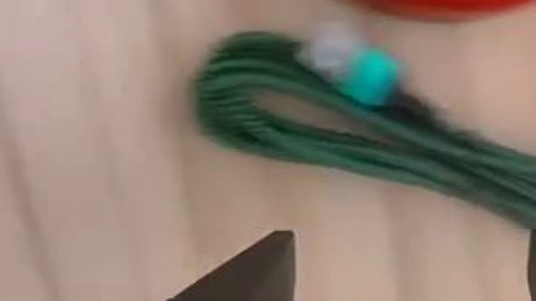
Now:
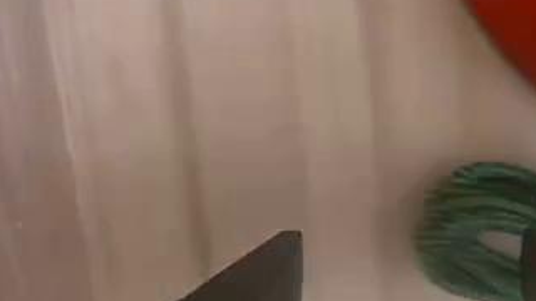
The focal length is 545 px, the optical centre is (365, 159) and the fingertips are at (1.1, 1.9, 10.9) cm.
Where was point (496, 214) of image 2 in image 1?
[250, 73]
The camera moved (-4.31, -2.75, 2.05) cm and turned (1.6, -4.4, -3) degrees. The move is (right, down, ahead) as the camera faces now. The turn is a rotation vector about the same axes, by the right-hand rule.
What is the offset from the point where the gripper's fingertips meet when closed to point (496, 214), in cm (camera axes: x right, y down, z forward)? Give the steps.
Match in image 1: (250, 73)
Lens distortion: small
With the camera's turn undone = (250, 73) rotated by (-1.6, 4.4, 3) degrees = (298, 85)
Parallax in x = 298 - 496 = -198 px
Pixels from centre = 298 - 365 = -67 px
Depth = (focal length × move right - pixels from centre × move ahead) / parallax = (545 × (-4.31) - (-67) × 2.05) / (-198) = (-2348.95 - (-137.35)) / (-198) = -2211.6 / (-198) = 11.2 cm
Right of the camera = (x - centre x) × depth / focal length = (496 - 365) × 11.2 / 545 = 2.7 cm
Down from the camera = (y - centre y) × depth / focal length = (214 - 159) × 11.2 / 545 = 1.1 cm
Offset = (right, down, depth) - fingertips = (2.7, 1.1, 11.2) - (1.1, 1.9, 10.9) = (1.6, -0.8, 0.3) cm
Would closing now pinch that exact spot? maybe
